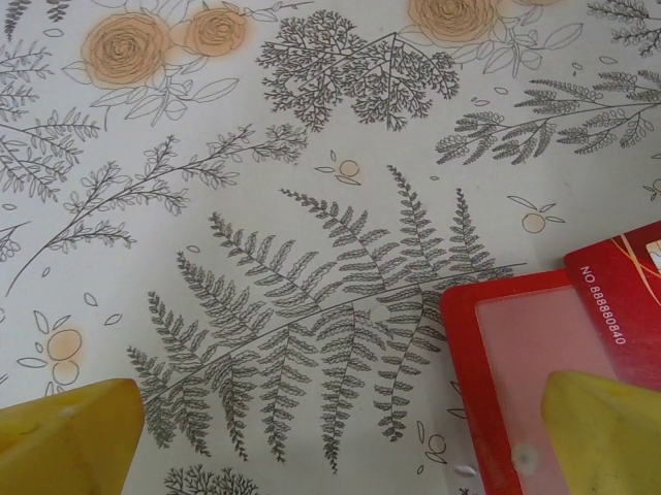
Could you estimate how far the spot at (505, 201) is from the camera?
The spot at (505, 201) sits 154 millimetres from the camera.
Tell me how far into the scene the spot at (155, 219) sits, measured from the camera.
In this image, the depth of the spot at (155, 219) is roughly 158 millimetres.
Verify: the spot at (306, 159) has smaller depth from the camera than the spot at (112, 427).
no
